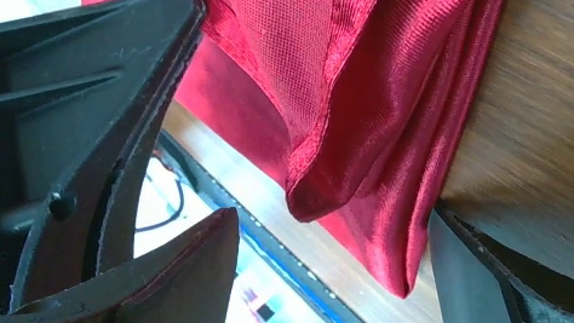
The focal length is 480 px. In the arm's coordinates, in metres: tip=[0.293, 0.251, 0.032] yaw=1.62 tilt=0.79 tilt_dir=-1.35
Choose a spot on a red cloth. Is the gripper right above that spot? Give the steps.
Red cloth: pixel (354, 3)
Going straight down, the gripper lands at: (349, 199)
Error right in the picture ≈ 0.004 m
Error up in the picture ≈ 0.083 m
Picture right, in the arm's axes = (cos(yaw), sin(yaw)) = (cos(1.62), sin(1.62)) = (-0.049, 0.999)
Picture up, in the arm's axes = (-sin(yaw), cos(yaw)) = (-0.999, -0.049)
Move = error right × picture right + error up × picture up = 0.004 × (-0.049, 0.999) + 0.083 × (-0.999, -0.049) = (-0.083, 0.000) m
New position = tip + move = (0.293, 0.251) + (-0.083, 0.000) = (0.210, 0.251) m
Length of the move = √((-0.083)² + 0.000²) = 0.083 m
Lined up (within 0.02 m)? 0.083 ≥ 0.02, so no
